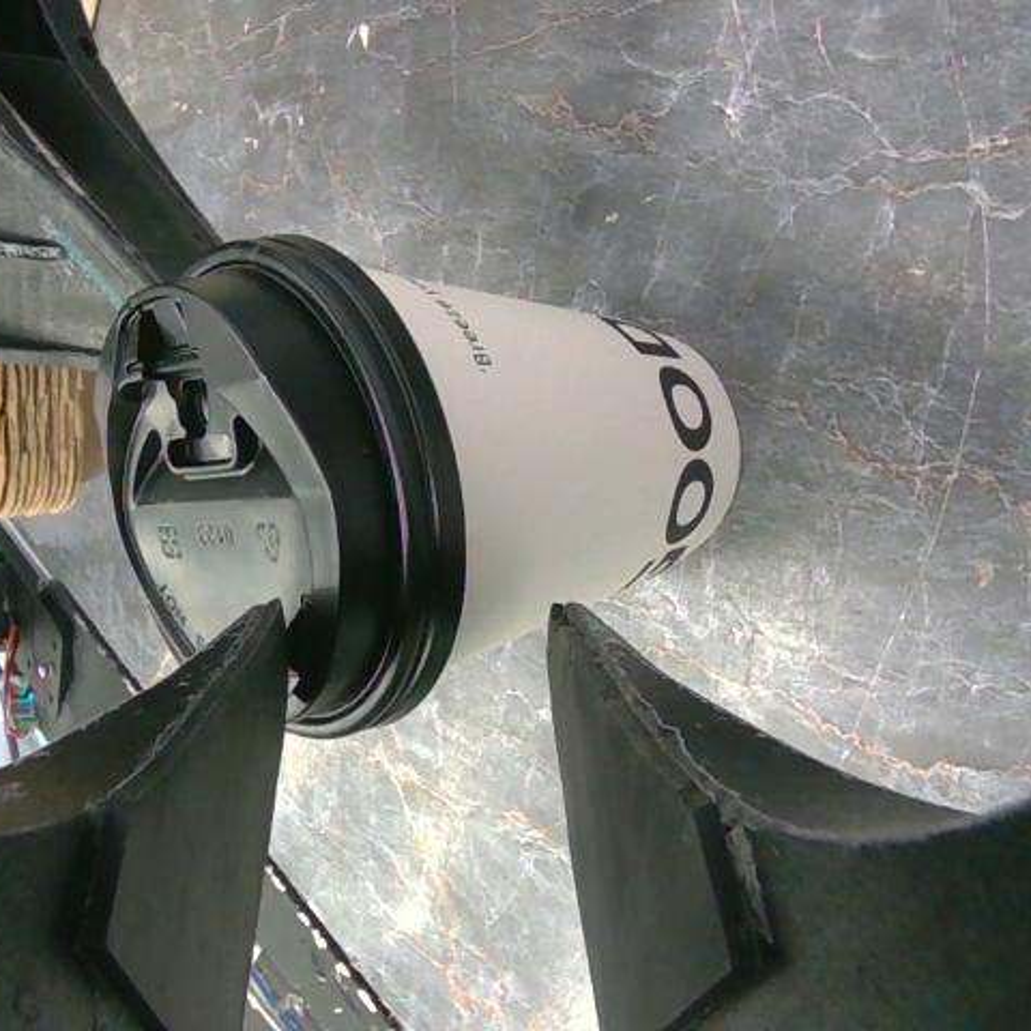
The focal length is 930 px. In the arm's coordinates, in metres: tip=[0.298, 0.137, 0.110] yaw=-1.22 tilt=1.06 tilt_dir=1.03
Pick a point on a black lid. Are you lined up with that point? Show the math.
Black lid: pixel (282, 462)
Where the gripper would land if it went straight down: (662, 567)
Error right in the image ≈ -0.002 m
Error up in the image ≈ 0.026 m
Image right, in the arm's axes = (cos(yaw), sin(yaw)) = (cos(-1.22), sin(-1.22)) = (0.344, -0.939)
Image up, in the arm's axes = (-sin(yaw), cos(yaw)) = (0.939, 0.344)
Move = error right × image right + error up × image up = -0.002 × (0.344, -0.939) + 0.026 × (0.939, 0.344) = (0.024, 0.011) m
Goal = tip + move = (0.298, 0.137) + (0.024, 0.011) = (0.322, 0.148) m
Length of the move = √(0.024² + 0.011²) = 0.026 m
Lined up (within 0.02 m)? 0.026 ≥ 0.02, so no
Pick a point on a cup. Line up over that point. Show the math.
Cup: pixel (422, 456)
Where the gripper would land if it went straight down: (662, 567)
Error right in the image ≈ 0.011 m, ignoring height (the point only appears left of the landing spot because of the viewpoint)
Error up in the image ≈ 0.028 m
Image right, in the arm's axes = (cos(yaw), sin(yaw)) = (cos(-1.22), sin(-1.22)) = (0.344, -0.939)
Image up, in the arm's axes = (-sin(yaw), cos(yaw)) = (0.939, 0.344)
Move = error right × image right + error up × image up = 0.011 × (0.344, -0.939) + 0.028 × (0.939, 0.344) = (0.030, -0.001) m
Goal = tip + move = (0.298, 0.137) + (0.030, -0.001) = (0.328, 0.136) m
Length of the move = √(0.030² + (-0.001)²) = 0.030 m
Lined up before moving (within 0.02 m)? 0.030 ≥ 0.02, so no
